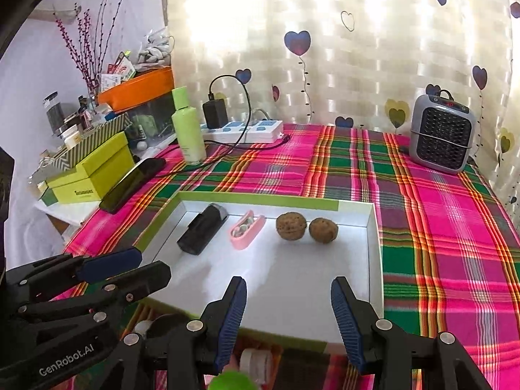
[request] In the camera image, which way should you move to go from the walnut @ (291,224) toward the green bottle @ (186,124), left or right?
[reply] left
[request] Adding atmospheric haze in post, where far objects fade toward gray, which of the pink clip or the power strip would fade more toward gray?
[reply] the power strip
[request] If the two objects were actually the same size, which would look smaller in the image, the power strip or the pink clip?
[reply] the power strip
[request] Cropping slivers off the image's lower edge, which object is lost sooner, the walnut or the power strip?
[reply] the walnut
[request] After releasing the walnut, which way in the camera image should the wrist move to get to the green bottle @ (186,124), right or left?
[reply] left
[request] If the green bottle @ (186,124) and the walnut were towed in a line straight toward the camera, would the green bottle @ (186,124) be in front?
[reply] no
